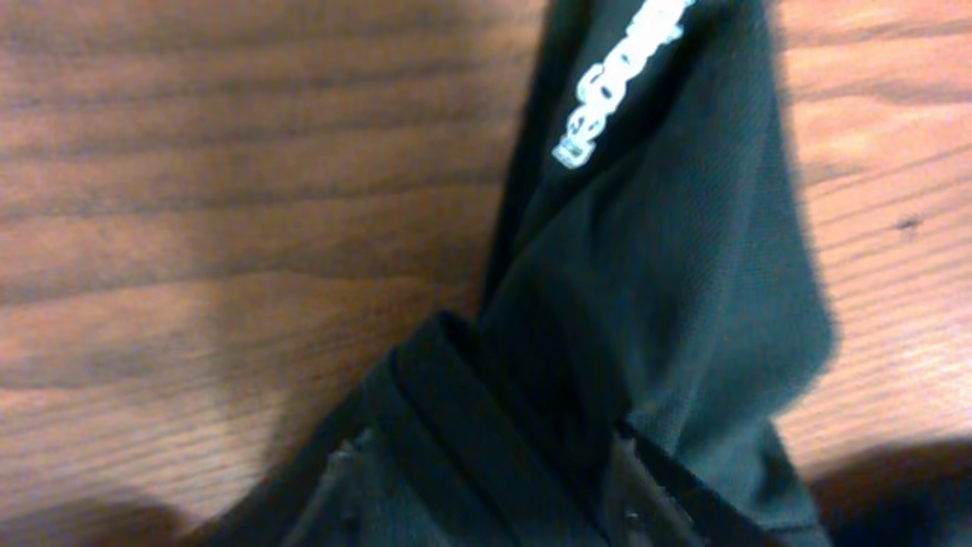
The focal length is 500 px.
How far in front of the end effector tip, along its axis, is the logo?
A: 3 centimeters
B: 5 centimeters
B
Is the gripper to the left of the logo in the image?
A: Yes
B: No
A
in my own camera frame should I move up or down so I'm pointing straight at the logo
A: down
B: up
B
